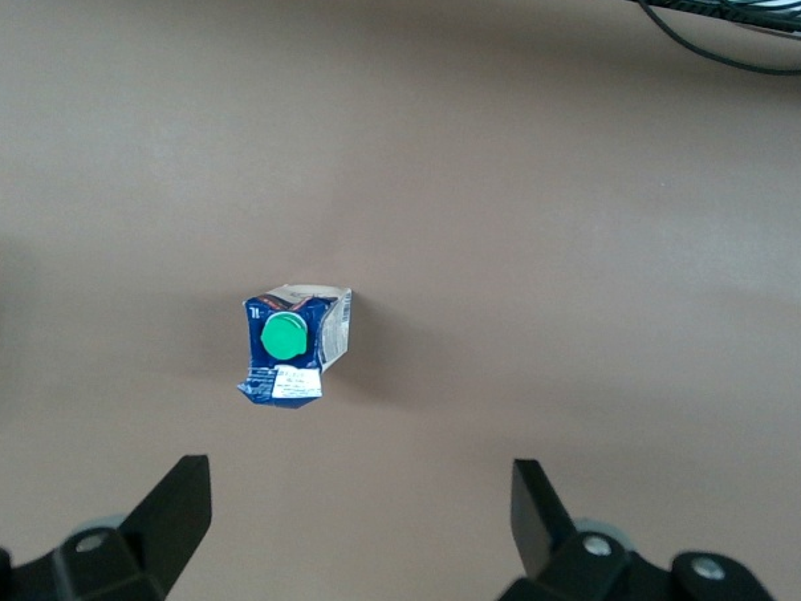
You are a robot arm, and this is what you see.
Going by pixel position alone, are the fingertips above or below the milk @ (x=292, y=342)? below
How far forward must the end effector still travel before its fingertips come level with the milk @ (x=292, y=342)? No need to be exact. 203 mm
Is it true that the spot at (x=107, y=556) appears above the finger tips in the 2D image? no
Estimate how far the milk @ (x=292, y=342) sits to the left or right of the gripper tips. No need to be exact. 64 mm left
